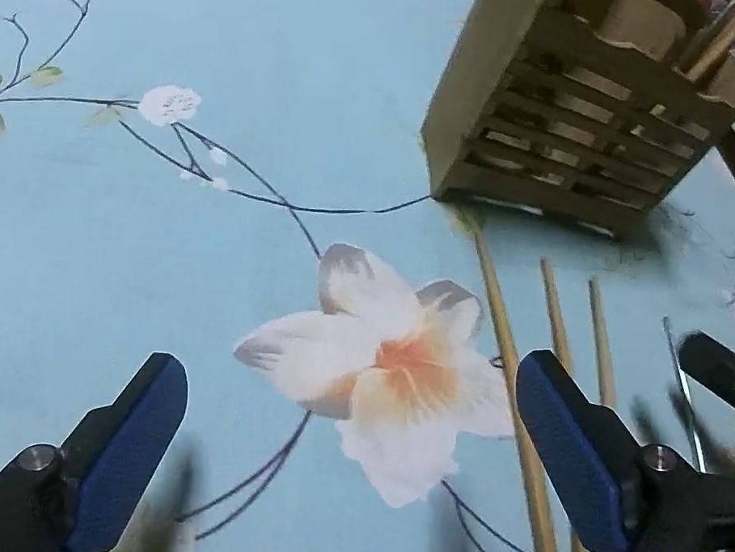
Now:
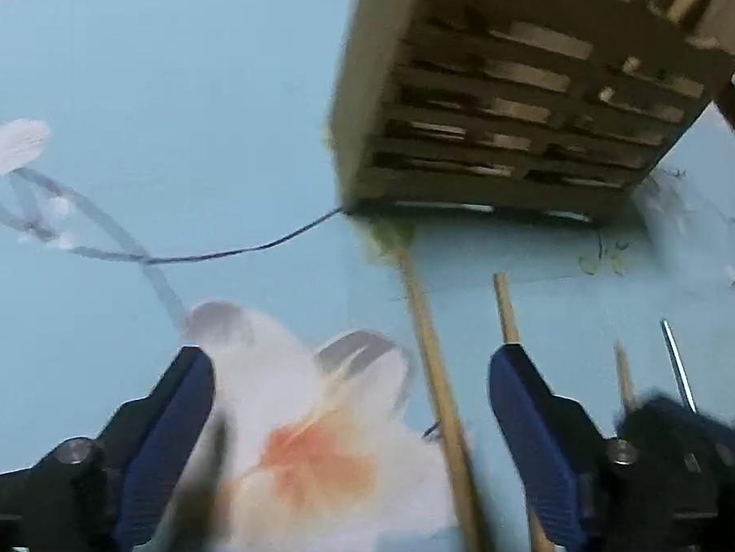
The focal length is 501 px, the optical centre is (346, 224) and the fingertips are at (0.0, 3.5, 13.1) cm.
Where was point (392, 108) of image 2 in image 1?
[489, 119]
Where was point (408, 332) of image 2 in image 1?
[481, 288]
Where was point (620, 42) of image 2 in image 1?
[651, 91]
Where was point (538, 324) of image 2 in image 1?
[572, 302]
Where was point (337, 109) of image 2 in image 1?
[431, 121]
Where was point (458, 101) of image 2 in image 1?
[534, 121]
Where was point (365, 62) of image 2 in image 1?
[466, 85]
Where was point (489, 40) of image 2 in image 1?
[561, 79]
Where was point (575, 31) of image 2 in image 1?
[620, 80]
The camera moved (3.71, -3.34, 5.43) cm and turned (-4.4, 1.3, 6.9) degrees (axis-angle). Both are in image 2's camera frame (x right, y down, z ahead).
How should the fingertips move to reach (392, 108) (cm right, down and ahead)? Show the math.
Same point in image 1: (489, 119)
Lens distortion: too large to triangulate
Estimated depth ≈ 15.9 cm
Right of the camera = (x − centre x) × depth ÷ focal length = (392 − 346) × 15.9 ÷ 501 = 1.5 cm
Down from the camera = (y − centre y) × depth ÷ focal length = (108 − 224) × 15.9 ÷ 501 = -3.7 cm
From the fingertips = (right, down, depth) − fingertips = (1.5, -3.7, 15.9) − (0.0, 3.5, 13.1) = (1.5, -7.2, 2.8) cm
Would closing now pinch that exact spot? no
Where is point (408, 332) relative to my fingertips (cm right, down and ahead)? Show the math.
Same point in image 1: (481, 288)
Lens distortion: small
With the camera's turn undone = (481, 288) rotated by (4.4, -1.3, -6.9) degrees = (473, 233)
Parallax in y = 233 − 332 = -99 px
Pixels from centre = 233 − 224 = 9 px
Depth = (focal length × move down − pixels from centre × move ahead) ÷ parallax = (501 × (-3.34) − 9 × 5.43) ÷ (-99) = (-1673.34 − 48.87) ÷ (-99) = -1722.21 ÷ (-99) = 17.4 cm
Right of the camera ≈ 2.2 cm
Down from the camera ≈ 3.9 cm
From the fingertips = (right, down, depth) − fingertips = (2.2, 3.9, 17.4) − (0.0, 3.5, 13.1) = (2.2, 0.4, 4.3) cm
Would closing now pinch that exact spot? no
